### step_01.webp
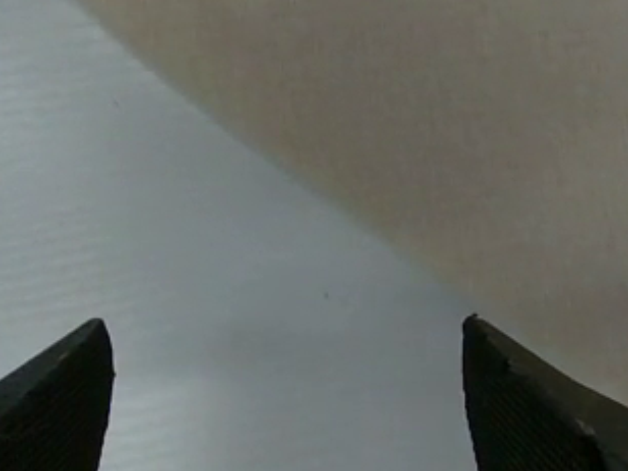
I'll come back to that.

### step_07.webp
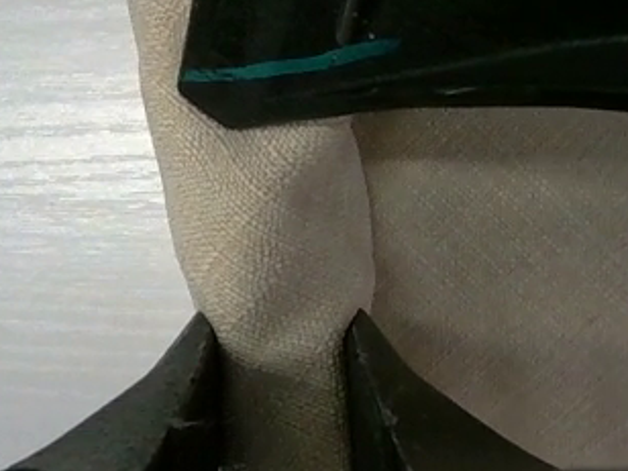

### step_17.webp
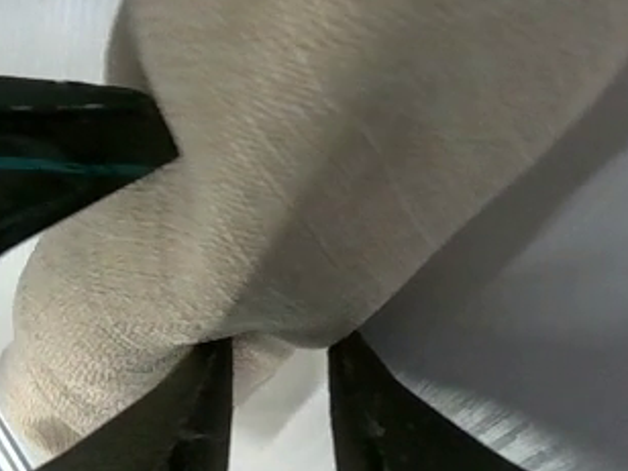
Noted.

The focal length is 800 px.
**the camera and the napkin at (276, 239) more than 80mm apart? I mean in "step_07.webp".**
Yes

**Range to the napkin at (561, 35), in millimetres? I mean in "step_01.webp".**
214mm

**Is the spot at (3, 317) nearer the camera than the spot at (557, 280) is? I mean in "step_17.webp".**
No

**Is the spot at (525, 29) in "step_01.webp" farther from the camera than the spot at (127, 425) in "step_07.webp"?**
Yes

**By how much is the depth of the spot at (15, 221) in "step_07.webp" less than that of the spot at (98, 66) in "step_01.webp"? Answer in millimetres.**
45mm

